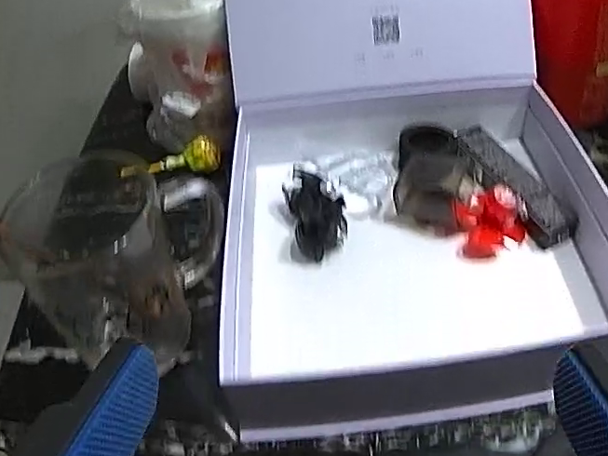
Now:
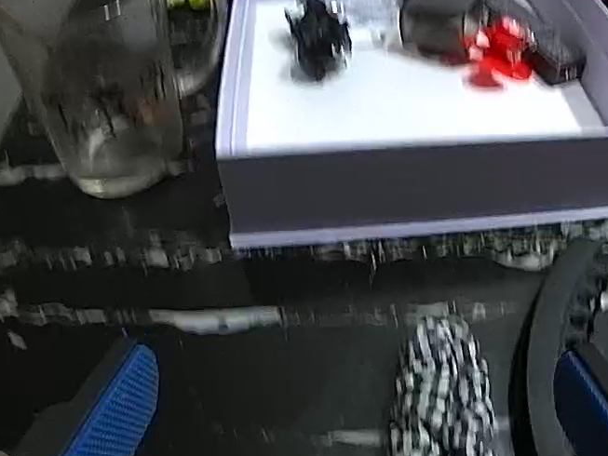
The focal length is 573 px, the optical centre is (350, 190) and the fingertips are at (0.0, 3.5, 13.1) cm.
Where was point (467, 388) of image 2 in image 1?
out of view
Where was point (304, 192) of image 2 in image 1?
[303, 402]
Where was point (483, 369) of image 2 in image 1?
out of view
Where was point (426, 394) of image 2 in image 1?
out of view
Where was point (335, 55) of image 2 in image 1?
[332, 234]
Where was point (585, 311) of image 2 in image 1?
out of view
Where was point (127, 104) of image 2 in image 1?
[134, 299]
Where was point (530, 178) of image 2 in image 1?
[515, 375]
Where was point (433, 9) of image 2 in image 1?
[426, 186]
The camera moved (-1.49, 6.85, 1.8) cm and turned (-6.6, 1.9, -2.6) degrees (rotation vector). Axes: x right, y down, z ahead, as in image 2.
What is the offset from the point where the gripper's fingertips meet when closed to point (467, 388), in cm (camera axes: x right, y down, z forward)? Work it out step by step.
Same point in image 1: out of view, so can't triangulate
Depth by eye ≈ 19.8 cm
Right of the camera ≈ 4.3 cm
Down from the camera ≈ 7.3 cm
From the fingertips = (right, down, depth) − fingertips = (4.3, 7.3, 19.8) − (0.0, 3.5, 13.1) = (4.3, 3.8, 6.7) cm
If I closed now, would that point be between the fingertips? no
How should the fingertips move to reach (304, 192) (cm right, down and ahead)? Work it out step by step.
Same point in image 1: (303, 402)
Lens distortion: too large to triangulate
Depth by eye ≈ 25.0 cm
Right of the camera = (x − centre x) × depth ÷ focal length = (304 − 350) × 25.0 ÷ 573 = -2.0 cm
Down from the camera = (y − centre y) × depth ÷ focal length = (192 − 190) × 25.0 ÷ 573 = 0.1 cm
From the fingertips = (right, down, depth) − fingertips = (-2.0, 0.1, 25.0) − (0.0, 3.5, 13.1) = (-2.0, -3.4, 11.9) cm
If I closed now, would that point be between the fingertips? no
